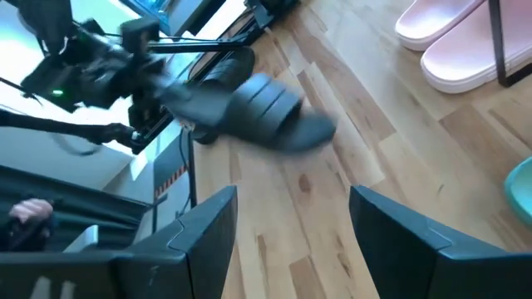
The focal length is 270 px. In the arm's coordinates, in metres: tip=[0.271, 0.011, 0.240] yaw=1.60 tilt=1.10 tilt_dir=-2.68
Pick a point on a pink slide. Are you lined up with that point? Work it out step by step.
Pink slide: at (431, 16)
Going straight down, the gripper lands at: (439, 273)
Error right in the image ≈ 0.096 m (measured in the arm's xy plane; from this camera angle, the point appears left of the landing spot)
Error up in the image ≈ 0.312 m
Image right, in the arm's axes = (cos(yaw), sin(yaw)) = (cos(1.60), sin(1.60)) = (-0.029, 1.000)
Image up, in the arm's axes = (-sin(yaw), cos(yaw)) = (-1.000, -0.029)
Move = error right × image right + error up × image up = 0.096 × (-0.029, 1.000) + 0.312 × (-1.000, -0.029) = (-0.315, 0.087) m
New position = tip + move = (0.271, 0.011) + (-0.315, 0.087) = (-0.044, 0.098) m
Length of the move = √((-0.315)² + 0.087²) = 0.327 m
Lined up (within 0.02 m)? 0.327 ≥ 0.02, so no
